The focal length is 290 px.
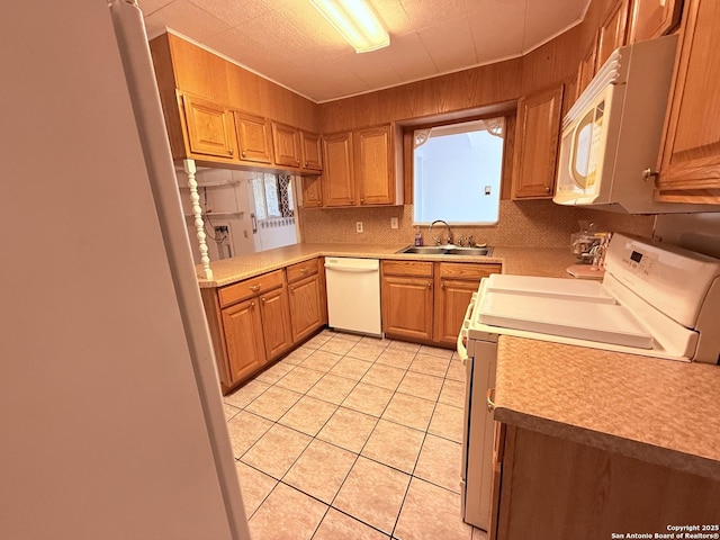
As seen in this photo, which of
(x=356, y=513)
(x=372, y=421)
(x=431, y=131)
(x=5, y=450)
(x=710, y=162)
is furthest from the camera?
(x=431, y=131)

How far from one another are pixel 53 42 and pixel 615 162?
133 centimetres

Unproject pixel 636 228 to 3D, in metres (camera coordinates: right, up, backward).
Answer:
(1.50, 0.22, -1.58)

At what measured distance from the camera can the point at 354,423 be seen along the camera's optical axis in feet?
5.99

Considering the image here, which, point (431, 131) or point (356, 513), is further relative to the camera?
point (431, 131)

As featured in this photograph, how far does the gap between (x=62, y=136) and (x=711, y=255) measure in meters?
1.67

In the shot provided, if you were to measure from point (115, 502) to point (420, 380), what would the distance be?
2023mm

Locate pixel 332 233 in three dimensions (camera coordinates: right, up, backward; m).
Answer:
(-0.33, 0.44, -3.52)

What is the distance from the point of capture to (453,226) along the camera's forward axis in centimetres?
295

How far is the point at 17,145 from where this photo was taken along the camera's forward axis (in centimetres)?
35

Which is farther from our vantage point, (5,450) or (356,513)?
(356,513)

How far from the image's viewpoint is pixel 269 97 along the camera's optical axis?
98.4 inches

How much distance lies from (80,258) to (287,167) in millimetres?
2436

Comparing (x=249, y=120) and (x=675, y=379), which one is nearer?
(x=675, y=379)

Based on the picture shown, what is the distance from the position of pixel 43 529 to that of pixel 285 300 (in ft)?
7.21

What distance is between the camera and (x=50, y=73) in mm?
375

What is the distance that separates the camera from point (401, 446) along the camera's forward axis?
1.65m

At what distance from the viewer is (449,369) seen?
2367 millimetres

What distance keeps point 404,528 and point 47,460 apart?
1.35 meters

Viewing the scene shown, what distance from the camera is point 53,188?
0.38 m

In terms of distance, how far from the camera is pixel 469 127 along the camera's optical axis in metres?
2.79

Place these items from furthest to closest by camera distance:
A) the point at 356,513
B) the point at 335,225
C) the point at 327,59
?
the point at 335,225 > the point at 327,59 > the point at 356,513

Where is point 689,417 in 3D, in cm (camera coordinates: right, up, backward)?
(69, -31, -61)
